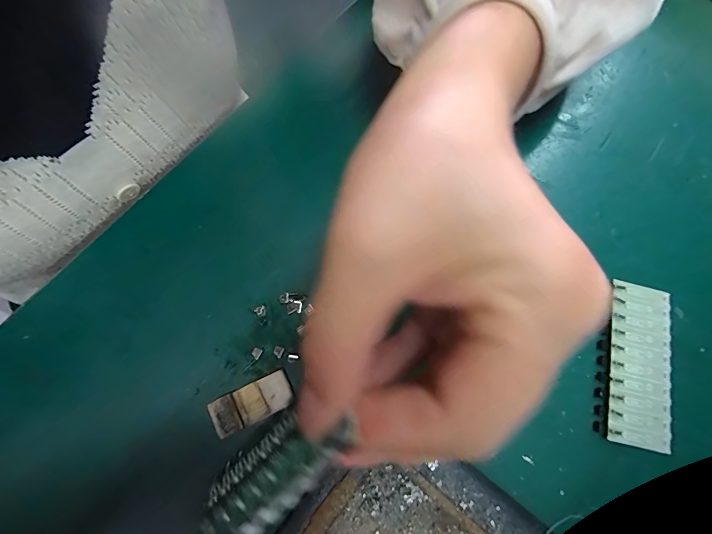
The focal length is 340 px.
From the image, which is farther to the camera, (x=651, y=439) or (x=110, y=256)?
(x=110, y=256)

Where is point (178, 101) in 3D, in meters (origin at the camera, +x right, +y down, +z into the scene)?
(-0.110, -0.103, 0.208)

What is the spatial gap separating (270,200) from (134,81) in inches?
3.84

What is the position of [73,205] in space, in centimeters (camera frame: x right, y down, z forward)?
(-16.9, -3.7, 20.1)

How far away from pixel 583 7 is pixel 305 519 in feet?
0.785

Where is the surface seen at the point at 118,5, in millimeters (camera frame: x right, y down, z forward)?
(-115, -127, 163)

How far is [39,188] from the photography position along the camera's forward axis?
185 mm

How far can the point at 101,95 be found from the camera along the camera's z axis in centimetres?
18.0

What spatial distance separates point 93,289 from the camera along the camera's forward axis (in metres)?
0.182

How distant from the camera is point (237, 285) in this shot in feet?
0.602

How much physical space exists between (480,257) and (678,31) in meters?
0.278

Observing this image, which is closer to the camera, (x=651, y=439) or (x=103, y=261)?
(x=651, y=439)

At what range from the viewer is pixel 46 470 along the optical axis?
0.161 m

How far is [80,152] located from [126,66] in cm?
5.4

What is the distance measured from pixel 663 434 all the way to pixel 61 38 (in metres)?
0.345

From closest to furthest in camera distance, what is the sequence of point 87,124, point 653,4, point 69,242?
point 653,4 < point 87,124 < point 69,242

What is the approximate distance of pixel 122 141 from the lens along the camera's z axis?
7.85 inches

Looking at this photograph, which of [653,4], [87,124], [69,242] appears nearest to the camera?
[653,4]

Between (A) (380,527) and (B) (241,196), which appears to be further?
(B) (241,196)

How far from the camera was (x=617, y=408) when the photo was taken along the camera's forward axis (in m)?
0.163

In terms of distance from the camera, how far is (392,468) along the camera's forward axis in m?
0.158

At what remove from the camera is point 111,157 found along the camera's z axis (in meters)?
0.200

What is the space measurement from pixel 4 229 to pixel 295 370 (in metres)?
0.178
